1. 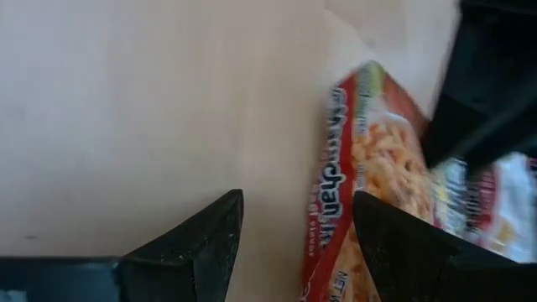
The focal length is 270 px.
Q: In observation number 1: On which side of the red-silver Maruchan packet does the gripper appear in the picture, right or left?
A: left
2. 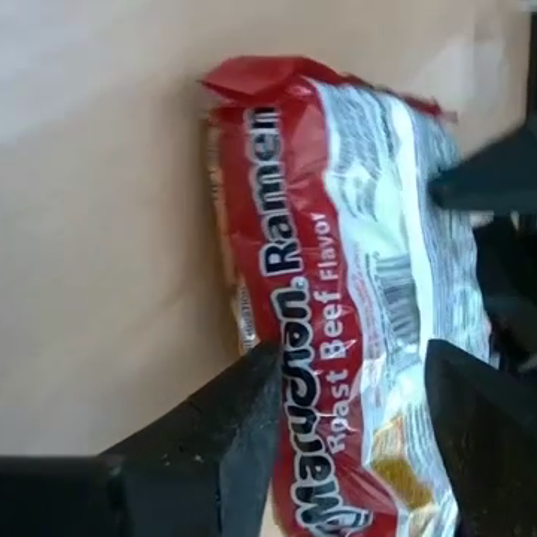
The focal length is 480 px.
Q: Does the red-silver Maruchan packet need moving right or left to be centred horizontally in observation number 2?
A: left
